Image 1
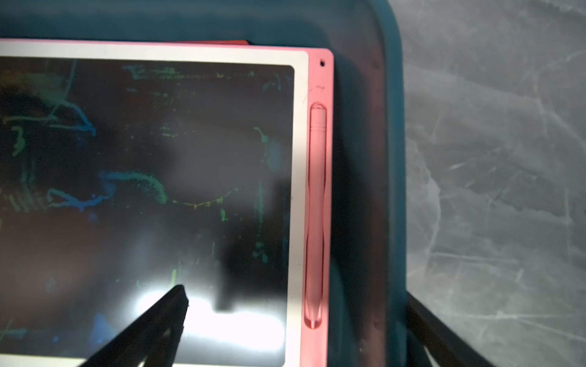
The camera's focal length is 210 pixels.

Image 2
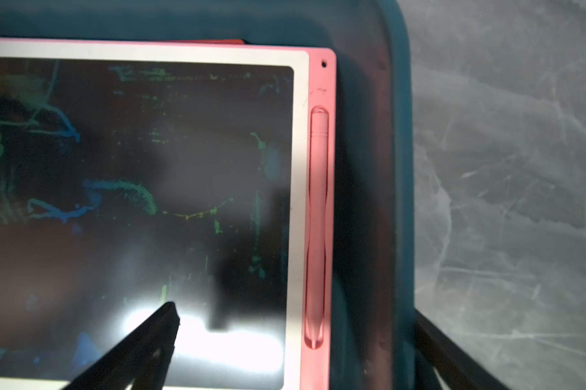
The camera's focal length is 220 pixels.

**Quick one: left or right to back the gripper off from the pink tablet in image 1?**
right

